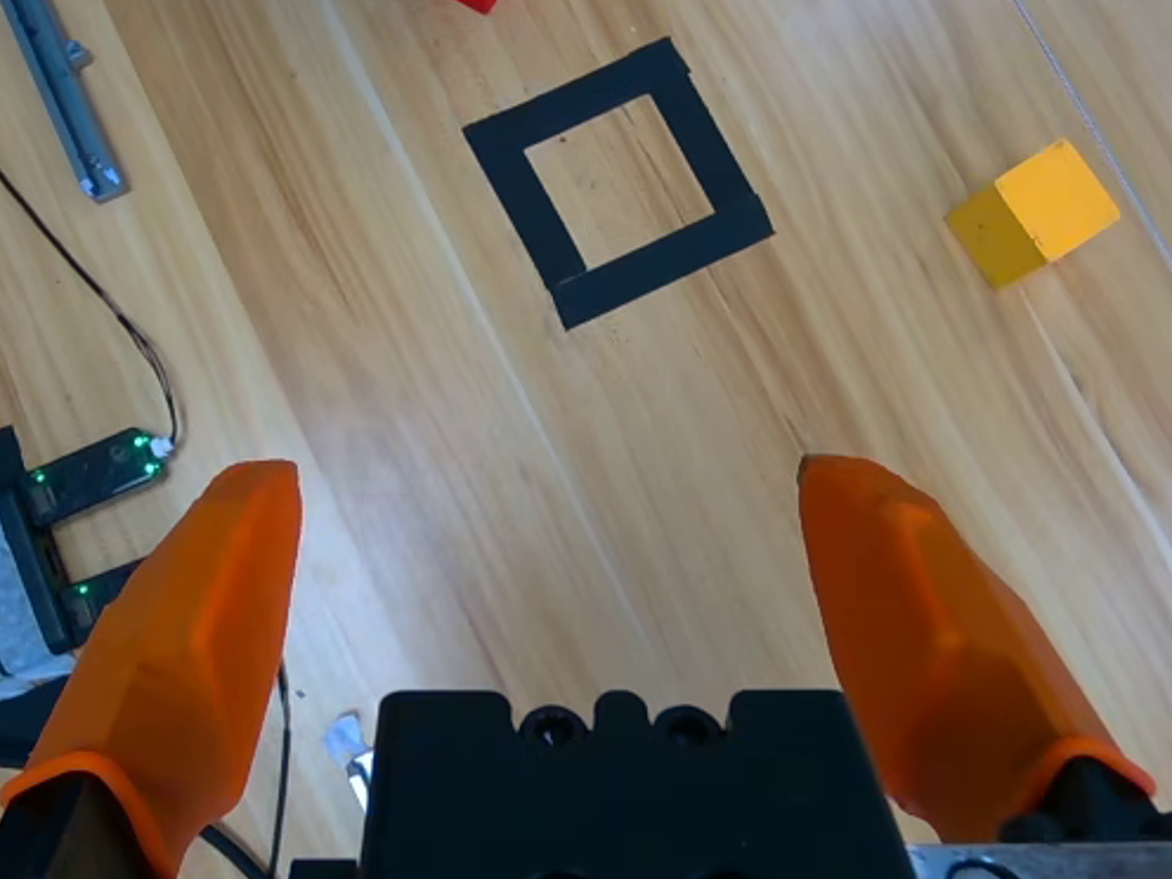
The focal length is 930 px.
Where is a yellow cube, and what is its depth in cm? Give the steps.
Position in the image: (1047, 206)
Opposite edges: (1005, 173), (1060, 256)
Span in the image = sqrt((1060 - 1005)^2 + (256 - 173)^2) = 100 px
Real span ≈ 4.0 cm
Depth = focal length * real span / span in the image = 930 * 4.0 / 100 = 37.2 cm
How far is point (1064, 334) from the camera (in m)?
0.40
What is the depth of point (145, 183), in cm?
40.2
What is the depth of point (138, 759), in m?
0.09
